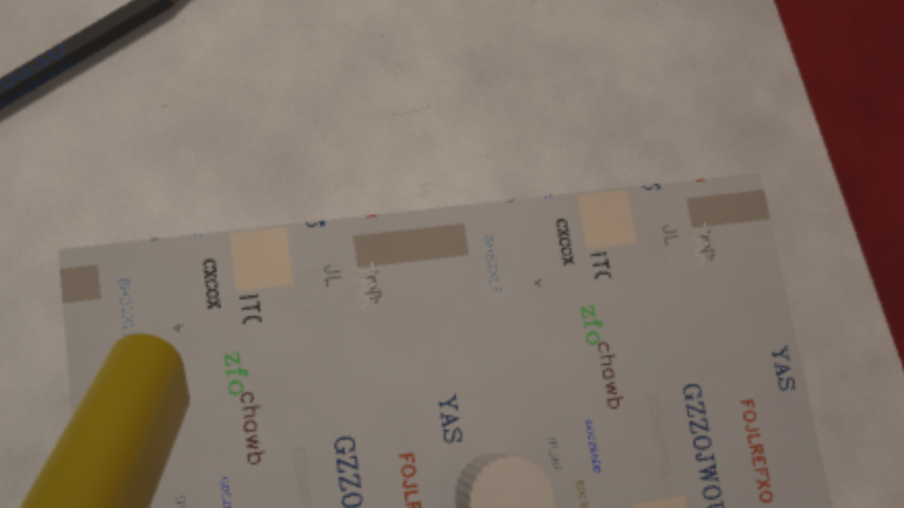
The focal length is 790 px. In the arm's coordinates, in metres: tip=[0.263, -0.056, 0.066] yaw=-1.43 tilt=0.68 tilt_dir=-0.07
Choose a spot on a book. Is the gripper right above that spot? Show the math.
Book: pixel (370, 428)
Where the gripper would land if lowered straight down: (407, 388)
Error right in the image ≈ -0.012 m
Error up in the image ≈ -0.012 m
Image right, in the arm's axes = (cos(yaw), sin(yaw)) = (cos(-1.43), sin(-1.43)) = (0.140, -0.990)
Image up, in the arm's axes = (-sin(yaw), cos(yaw)) = (0.990, 0.140)
Move = error right · image right + error up · image up = -0.012 · (0.140, -0.990) + (-0.012) · (0.990, 0.140) = (-0.014, 0.010) m
New position = tip + move = (0.263, -0.056) + (-0.014, 0.010) = (0.249, -0.046) m
Length of the move = √((-0.014)² + 0.010²) = 0.017 m
Lined up (within 0.02 m)? 0.017 < 0.02, so yes
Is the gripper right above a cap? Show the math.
Cap: pixel (506, 498)
Where the gripper would land if lowered straight down: (407, 388)
Error right in the image ≈ 0.026 m
Error up in the image ≈ -0.032 m
Image right, in the arm's axes = (cos(yaw), sin(yaw)) = (cos(-1.43), sin(-1.43)) = (0.140, -0.990)
Image up, in the arm's axes = (-sin(yaw), cos(yaw)) = (0.990, 0.140)
Move = error right · image right + error up · image up = 0.026 · (0.140, -0.990) + (-0.032) · (0.990, 0.140) = (-0.028, -0.030) m
New position = tip + move = (0.263, -0.056) + (-0.028, -0.030) = (0.235, -0.086) m
Length of the move = √((-0.028)² + (-0.030)²) = 0.041 m
Lined up (within 0.02 m)? 0.041 ≥ 0.02, so no
